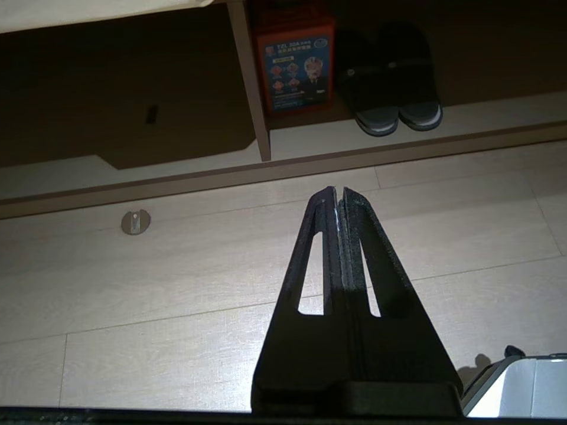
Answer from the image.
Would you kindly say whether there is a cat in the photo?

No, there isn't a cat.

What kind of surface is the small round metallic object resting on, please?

A pale, plank-patterned floor.

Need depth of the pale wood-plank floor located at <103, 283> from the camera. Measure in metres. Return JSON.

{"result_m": 0.746}

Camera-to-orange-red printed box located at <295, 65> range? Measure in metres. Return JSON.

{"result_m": 0.680}

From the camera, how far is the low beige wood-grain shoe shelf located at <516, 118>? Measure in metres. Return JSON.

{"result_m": 0.748}

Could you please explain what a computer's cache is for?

A cache keeps frequently used data close at hand so that the computer can get to it more quickly.

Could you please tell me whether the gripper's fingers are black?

Yes, the gripper's fingers are black.

